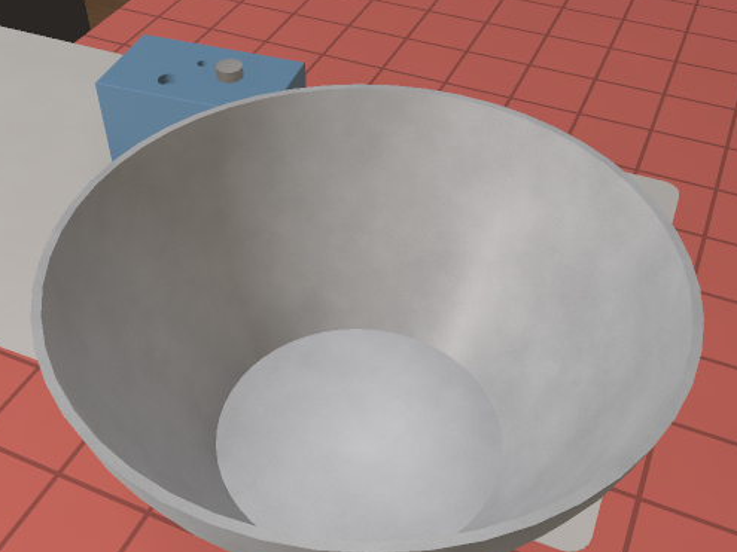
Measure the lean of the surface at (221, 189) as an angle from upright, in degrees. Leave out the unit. 24
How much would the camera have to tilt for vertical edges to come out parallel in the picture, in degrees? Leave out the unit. 43
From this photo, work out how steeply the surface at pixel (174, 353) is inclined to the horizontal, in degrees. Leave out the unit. 60
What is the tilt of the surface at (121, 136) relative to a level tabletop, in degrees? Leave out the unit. 90
